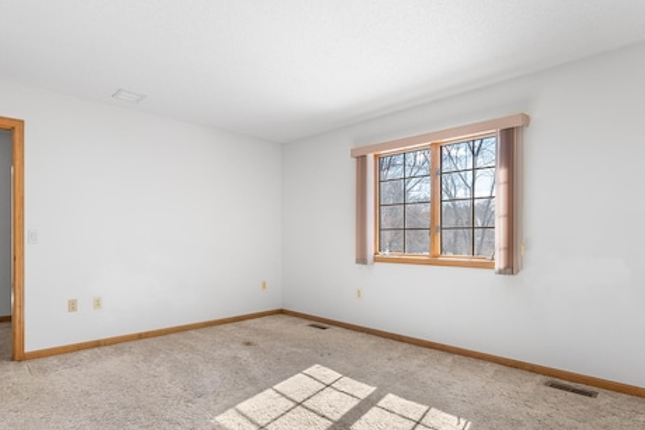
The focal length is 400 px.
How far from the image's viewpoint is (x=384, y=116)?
451 centimetres

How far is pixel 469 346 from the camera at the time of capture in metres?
3.69

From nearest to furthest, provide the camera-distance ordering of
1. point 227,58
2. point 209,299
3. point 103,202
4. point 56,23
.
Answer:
point 56,23, point 227,58, point 103,202, point 209,299

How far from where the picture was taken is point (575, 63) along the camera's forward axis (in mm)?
3306

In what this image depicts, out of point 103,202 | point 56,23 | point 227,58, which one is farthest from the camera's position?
point 103,202

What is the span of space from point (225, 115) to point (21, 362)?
3.09m

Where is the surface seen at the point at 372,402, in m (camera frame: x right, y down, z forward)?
(0.33, 1.26, 2.59)

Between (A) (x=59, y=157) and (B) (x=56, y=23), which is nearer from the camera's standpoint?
(B) (x=56, y=23)

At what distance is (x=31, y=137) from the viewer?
339cm

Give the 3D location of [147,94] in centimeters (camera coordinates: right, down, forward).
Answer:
(-166, -113, 370)

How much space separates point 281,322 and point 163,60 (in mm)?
3218

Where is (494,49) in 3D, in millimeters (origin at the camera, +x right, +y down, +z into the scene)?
(1198, -1159, 3055)

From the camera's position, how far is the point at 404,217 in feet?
14.4

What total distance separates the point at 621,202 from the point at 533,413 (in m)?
1.63

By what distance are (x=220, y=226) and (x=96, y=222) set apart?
1.49 meters

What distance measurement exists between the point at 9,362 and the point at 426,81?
4352mm

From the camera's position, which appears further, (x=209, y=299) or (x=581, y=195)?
(x=209, y=299)

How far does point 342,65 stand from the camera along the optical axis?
323cm

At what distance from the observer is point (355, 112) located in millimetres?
4420

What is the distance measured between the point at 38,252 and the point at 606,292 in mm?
4644

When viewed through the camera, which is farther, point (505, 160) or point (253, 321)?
point (253, 321)

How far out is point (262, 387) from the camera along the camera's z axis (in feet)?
9.14

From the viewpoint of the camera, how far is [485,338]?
3.59 metres
